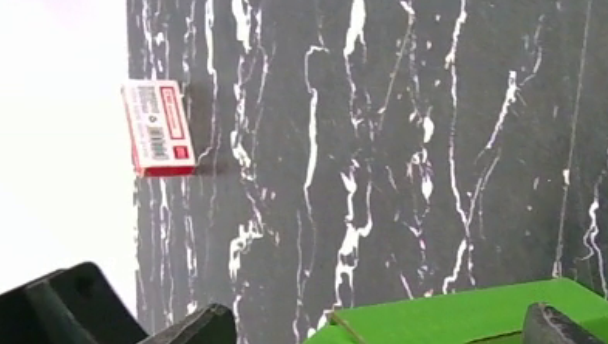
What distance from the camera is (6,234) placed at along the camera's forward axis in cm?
64.0

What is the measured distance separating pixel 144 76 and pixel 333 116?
12.47 inches

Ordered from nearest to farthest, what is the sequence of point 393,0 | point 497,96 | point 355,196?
1. point 497,96
2. point 393,0
3. point 355,196

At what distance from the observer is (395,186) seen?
27.3cm

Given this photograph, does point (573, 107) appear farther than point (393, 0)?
No

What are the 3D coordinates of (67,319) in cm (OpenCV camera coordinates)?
(-7.1, 4.6, 21.4)

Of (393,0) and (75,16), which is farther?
(75,16)

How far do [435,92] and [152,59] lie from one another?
14.54 inches

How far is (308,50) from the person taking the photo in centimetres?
33.4

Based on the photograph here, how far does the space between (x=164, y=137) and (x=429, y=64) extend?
27.8 centimetres

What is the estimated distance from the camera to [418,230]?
259 millimetres

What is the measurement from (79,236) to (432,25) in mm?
502

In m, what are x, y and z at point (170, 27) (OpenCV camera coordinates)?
(-0.094, -0.104, 0.524)

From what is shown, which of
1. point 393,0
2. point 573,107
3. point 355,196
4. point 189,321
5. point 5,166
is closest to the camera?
point 189,321

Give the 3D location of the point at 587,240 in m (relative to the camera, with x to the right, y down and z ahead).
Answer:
(0.083, 0.020, 0.186)

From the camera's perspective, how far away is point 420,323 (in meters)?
0.164

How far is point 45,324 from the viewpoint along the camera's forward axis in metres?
0.220

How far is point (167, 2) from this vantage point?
525 millimetres

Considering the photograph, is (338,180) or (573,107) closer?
(573,107)

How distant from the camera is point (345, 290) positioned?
311 mm

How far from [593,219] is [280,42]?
216 mm

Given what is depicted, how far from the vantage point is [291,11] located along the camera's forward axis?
1.141 ft

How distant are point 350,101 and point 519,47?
4.08 inches
